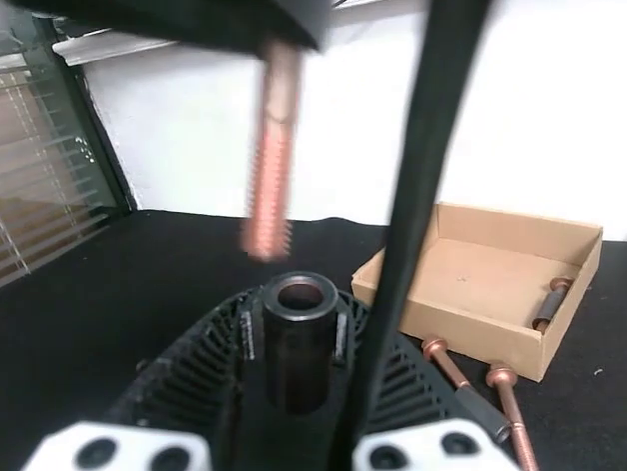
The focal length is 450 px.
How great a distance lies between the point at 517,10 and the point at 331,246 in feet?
0.917

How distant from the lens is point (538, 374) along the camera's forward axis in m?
0.280

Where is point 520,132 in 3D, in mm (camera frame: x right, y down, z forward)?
(185, -92, 400)

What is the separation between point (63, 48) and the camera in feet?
1.990

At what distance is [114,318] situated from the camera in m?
0.457

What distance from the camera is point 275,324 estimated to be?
4.48 inches

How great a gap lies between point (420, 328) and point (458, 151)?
0.634ft

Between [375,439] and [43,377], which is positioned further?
[43,377]

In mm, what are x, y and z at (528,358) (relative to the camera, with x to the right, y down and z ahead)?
(134, 76, 278)

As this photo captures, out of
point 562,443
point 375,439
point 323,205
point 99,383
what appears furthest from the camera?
point 323,205

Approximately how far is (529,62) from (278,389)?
359 mm

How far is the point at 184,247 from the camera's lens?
578 millimetres

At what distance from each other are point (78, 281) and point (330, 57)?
39.5cm

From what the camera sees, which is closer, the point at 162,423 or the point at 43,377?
the point at 162,423

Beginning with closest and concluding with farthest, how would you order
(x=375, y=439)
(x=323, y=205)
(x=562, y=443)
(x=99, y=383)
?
(x=375, y=439)
(x=562, y=443)
(x=99, y=383)
(x=323, y=205)

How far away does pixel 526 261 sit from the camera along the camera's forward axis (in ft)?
1.291

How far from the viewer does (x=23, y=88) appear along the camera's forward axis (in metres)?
0.594

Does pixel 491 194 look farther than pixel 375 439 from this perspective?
Yes

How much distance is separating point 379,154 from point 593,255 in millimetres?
222

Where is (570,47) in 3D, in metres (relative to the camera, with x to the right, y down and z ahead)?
(0.203, -0.148, 0.351)

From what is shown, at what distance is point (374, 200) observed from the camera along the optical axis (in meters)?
0.507

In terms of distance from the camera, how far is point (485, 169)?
431 mm

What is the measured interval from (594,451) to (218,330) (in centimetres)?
23.8
